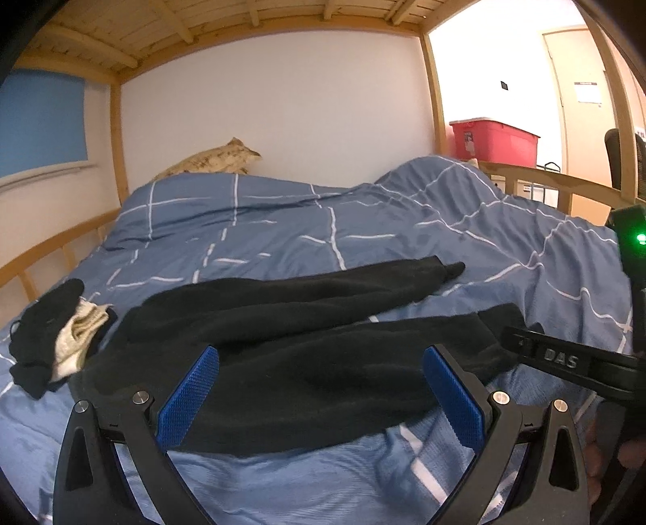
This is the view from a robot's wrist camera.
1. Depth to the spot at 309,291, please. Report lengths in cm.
34.8 cm
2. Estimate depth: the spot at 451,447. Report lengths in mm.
111 mm
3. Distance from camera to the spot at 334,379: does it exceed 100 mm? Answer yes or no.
yes
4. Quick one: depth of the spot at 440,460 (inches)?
4.3 in
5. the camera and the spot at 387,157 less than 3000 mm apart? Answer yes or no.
yes
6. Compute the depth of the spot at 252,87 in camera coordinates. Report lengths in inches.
38.4 in
